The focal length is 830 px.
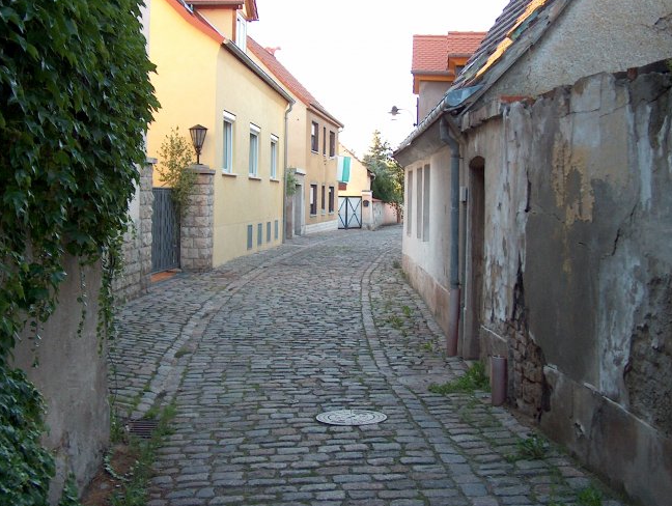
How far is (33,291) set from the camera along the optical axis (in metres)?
3.95

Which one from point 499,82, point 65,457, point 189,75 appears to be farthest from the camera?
point 189,75

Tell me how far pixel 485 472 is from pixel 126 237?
8.95 meters

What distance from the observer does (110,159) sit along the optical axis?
16.1 feet

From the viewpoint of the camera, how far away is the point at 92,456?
18.1ft

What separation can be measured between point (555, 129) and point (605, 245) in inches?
51.3

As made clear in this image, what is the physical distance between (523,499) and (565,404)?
3.67ft

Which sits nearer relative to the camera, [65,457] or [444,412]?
[65,457]

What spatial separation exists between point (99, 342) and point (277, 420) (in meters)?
1.97

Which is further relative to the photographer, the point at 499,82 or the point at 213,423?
the point at 499,82

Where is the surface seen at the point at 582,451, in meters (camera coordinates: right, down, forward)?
(1.69, 1.36, 5.80)

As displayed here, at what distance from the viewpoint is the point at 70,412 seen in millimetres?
5056

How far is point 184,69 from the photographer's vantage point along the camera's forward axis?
20164 millimetres

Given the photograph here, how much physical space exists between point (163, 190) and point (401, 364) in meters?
9.95

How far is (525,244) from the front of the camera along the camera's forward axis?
285 inches

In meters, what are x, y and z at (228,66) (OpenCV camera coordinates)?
(-2.79, -4.84, 21.47)

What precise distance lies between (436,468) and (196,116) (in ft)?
51.1

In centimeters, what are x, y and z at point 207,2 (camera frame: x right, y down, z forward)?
(-368, -720, 2369)

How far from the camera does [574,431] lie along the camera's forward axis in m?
5.97

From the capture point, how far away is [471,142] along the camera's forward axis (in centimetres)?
998

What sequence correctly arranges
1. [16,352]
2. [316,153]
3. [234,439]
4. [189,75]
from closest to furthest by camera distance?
1. [16,352]
2. [234,439]
3. [189,75]
4. [316,153]

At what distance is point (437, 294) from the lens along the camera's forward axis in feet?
41.3

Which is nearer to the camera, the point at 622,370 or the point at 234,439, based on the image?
the point at 622,370
